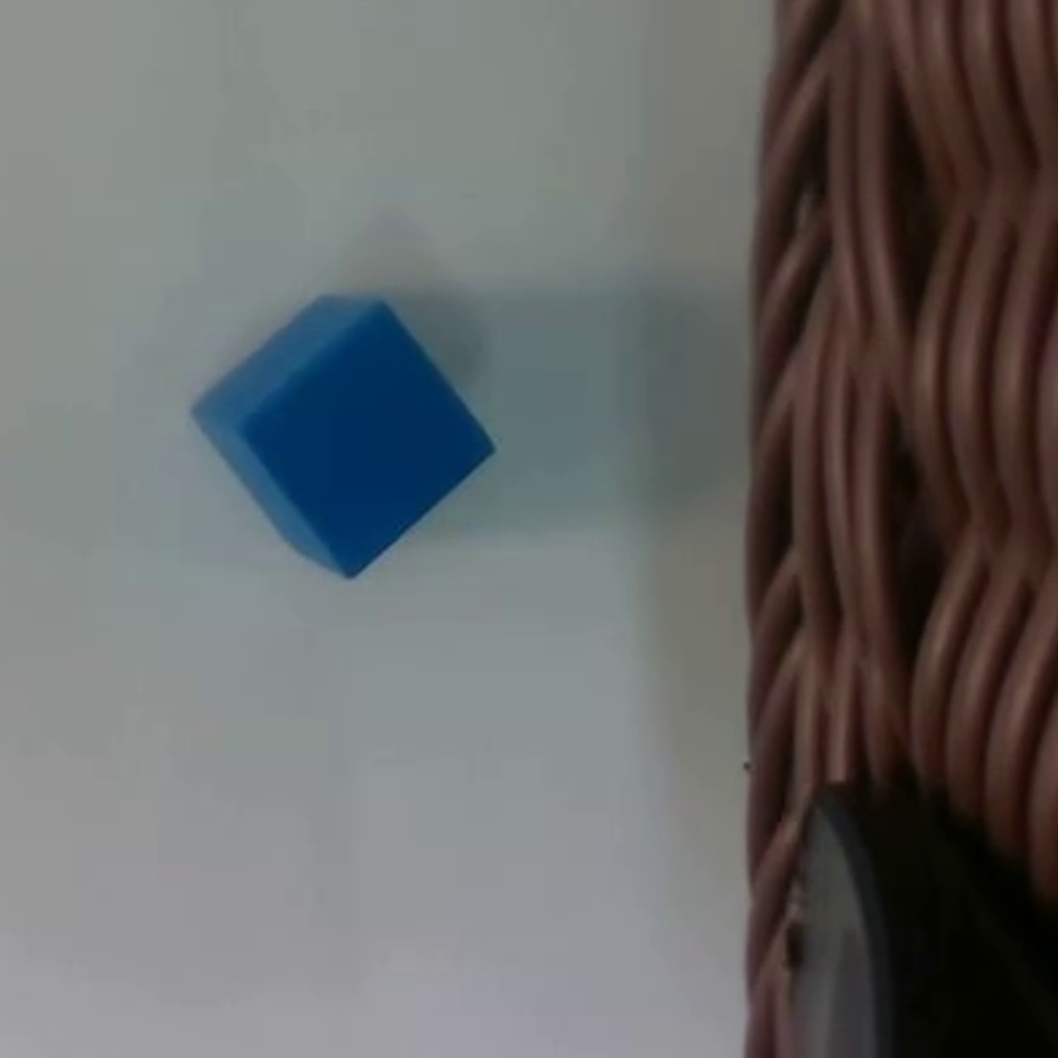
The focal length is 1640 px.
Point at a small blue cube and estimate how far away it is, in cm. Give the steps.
Pixel: (345, 433)
Edges: (269, 340), (418, 520)
Size in pixels = sqrt((418 - 269)^2 + (520 - 340)^2) = 234 px
Physical size ≈ 3.7 cm
Distance = focal length * physical size / size in pixels = 1640 * 3.7 / 234 = 25.9 cm
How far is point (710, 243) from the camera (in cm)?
28.7
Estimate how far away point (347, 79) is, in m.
0.265
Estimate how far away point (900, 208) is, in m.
0.132
